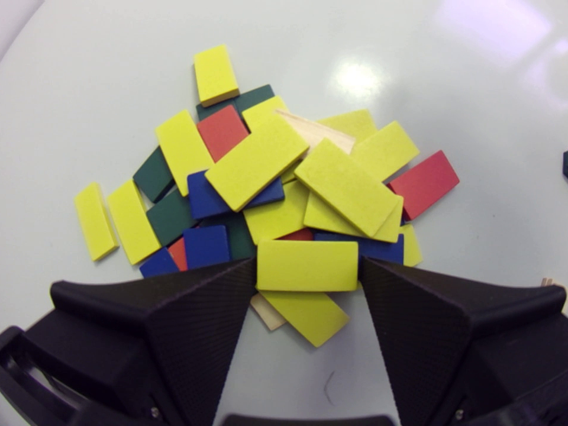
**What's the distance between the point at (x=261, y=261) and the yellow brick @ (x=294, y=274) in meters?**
approx. 0.018 m

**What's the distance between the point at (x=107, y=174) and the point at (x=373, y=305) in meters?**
approx. 0.159 m

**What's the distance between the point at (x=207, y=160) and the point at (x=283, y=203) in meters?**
approx. 0.041 m

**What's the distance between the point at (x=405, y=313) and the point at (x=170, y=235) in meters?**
approx. 0.109 m

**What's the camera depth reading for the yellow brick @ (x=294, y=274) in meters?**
approx. 0.126 m

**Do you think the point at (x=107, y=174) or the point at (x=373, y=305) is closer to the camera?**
the point at (x=373, y=305)

